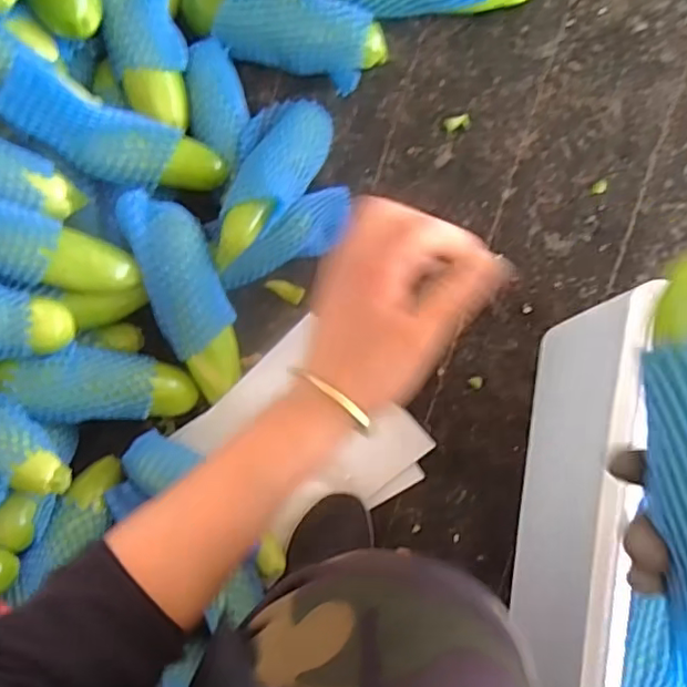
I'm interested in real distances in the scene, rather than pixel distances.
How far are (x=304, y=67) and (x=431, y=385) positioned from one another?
38.1 centimetres

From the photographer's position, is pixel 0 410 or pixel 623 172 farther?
pixel 623 172

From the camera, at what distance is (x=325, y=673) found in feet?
0.786

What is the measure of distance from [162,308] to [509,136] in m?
0.441

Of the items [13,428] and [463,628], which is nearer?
[463,628]

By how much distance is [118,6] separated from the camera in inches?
27.54

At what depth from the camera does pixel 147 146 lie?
664 millimetres

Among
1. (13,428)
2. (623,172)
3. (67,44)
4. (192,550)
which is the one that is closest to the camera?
(192,550)

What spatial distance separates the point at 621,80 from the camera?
815mm

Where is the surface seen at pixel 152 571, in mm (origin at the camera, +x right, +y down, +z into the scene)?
(-106, 126, 318)

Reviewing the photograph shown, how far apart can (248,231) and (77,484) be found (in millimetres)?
330

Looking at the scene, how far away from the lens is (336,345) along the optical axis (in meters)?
0.364

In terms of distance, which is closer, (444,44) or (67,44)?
(67,44)

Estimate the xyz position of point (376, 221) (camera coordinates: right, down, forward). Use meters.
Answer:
(0.016, -0.068, 0.397)

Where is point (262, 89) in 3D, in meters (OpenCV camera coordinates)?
(-0.101, -0.284, 0.790)

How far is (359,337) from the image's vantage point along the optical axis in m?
0.360

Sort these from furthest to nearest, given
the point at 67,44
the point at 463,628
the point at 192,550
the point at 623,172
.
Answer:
the point at 623,172, the point at 67,44, the point at 192,550, the point at 463,628

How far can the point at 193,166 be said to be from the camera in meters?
0.682

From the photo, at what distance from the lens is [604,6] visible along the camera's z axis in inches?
32.62

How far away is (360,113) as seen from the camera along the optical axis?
799 mm

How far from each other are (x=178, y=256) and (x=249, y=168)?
0.121m

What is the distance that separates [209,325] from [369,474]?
248 millimetres

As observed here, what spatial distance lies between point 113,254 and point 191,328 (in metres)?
0.107
